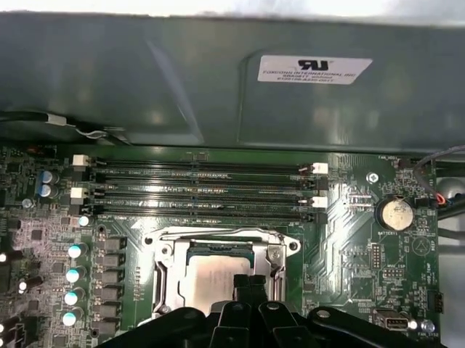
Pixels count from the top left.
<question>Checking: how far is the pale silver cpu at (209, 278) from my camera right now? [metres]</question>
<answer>0.178 metres.</answer>
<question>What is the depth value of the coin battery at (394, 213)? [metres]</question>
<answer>0.183 metres.</answer>
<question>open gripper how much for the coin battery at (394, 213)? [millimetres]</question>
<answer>24 millimetres.</answer>
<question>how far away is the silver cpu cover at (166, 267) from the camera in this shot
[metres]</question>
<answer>0.183 metres.</answer>
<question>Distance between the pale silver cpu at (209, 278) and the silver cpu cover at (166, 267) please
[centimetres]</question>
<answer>2.9 centimetres.</answer>
